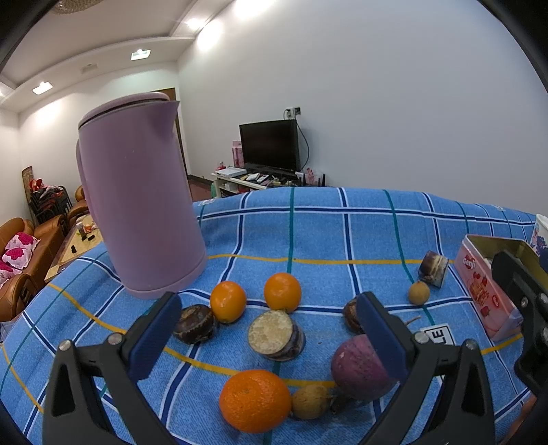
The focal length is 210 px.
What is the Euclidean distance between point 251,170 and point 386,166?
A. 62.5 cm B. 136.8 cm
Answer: B
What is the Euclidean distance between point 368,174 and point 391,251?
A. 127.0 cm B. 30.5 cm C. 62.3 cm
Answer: A
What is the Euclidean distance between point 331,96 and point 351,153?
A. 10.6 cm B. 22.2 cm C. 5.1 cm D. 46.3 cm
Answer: D
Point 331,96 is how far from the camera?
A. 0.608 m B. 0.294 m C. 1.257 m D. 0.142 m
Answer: C
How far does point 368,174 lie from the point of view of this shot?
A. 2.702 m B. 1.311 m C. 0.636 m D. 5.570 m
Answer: B
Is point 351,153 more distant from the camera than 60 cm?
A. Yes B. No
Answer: A
